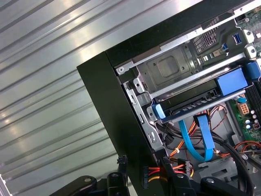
[INFO] the disk at 189,102 compared to the surface at 246,137, nearer: The disk at 189,102
[INFO] the surface at 257,124 range from camera: 30.0 centimeters
[INFO] the surface at 218,47 distance from lens: 22.0 centimeters
[INFO] depth reading for the surface at 110,120: 17.4 centimeters
[INFO] the disk at 189,102–the surface at 151,137 distance: 5.9 centimeters
